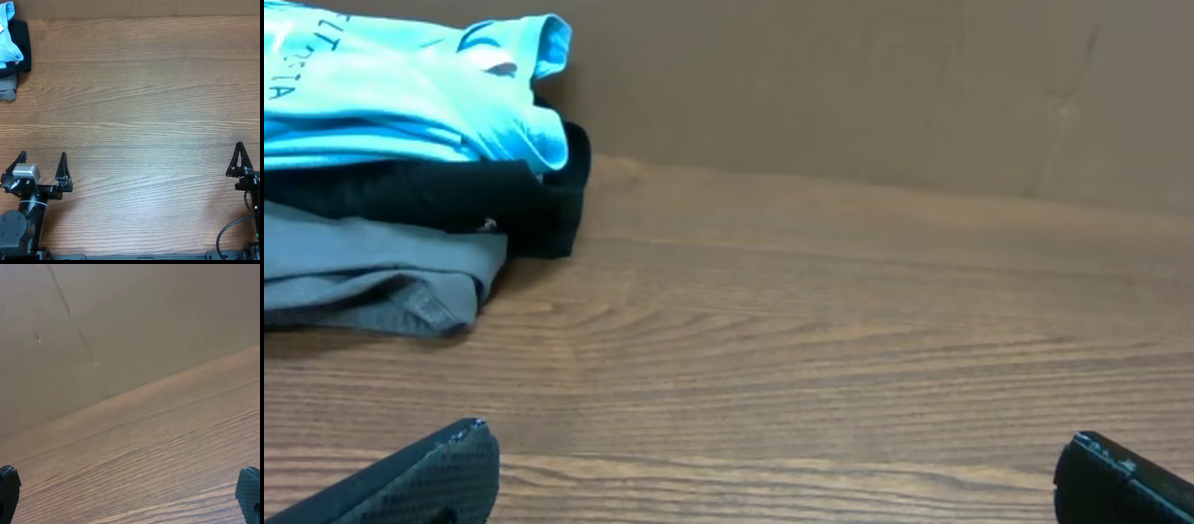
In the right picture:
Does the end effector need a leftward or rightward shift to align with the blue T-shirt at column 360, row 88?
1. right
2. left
2
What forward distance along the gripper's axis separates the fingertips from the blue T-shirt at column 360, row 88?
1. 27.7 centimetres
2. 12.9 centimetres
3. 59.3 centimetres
1
